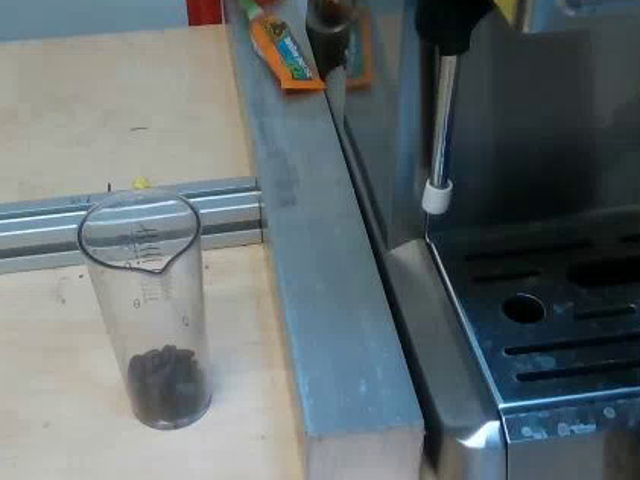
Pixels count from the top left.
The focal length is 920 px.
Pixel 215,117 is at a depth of 0.648 metres.
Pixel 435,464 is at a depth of 0.400 metres.
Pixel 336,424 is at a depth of 0.383 metres.
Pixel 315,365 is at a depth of 0.407 metres.
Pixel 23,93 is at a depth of 0.673 metres.
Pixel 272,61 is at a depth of 0.589 metres.
